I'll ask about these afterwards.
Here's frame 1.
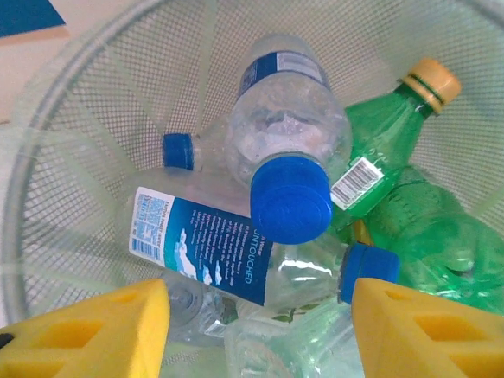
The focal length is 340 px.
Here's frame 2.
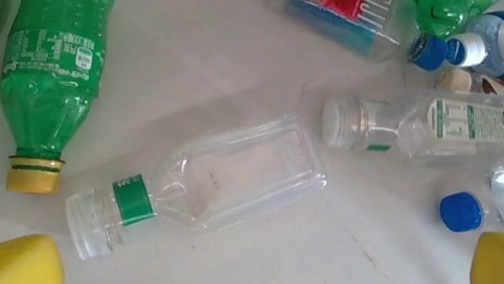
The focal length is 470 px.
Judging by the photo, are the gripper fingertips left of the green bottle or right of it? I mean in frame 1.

left

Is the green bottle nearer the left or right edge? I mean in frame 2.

left

